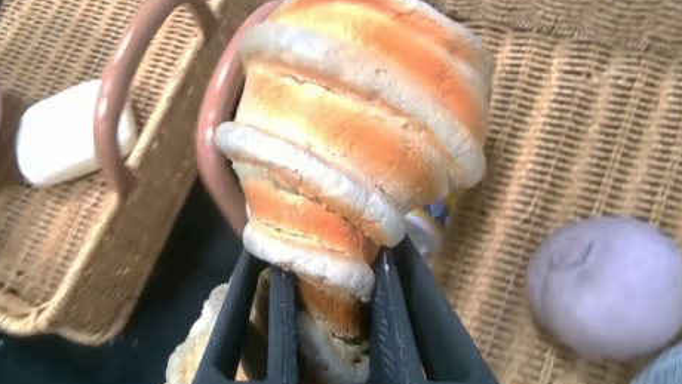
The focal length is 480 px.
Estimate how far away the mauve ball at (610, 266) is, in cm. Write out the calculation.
Real size ≈ 6.3 cm
Opposite edges: (610, 217), (610, 358)
Size in pixels = 358 − 217 = 141 px
Distance = focal length × real size / size in pixels = 480 × 6.3 / 141 = 21.4 cm
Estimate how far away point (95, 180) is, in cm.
35.3
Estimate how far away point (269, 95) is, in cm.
10.2
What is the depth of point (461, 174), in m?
0.105
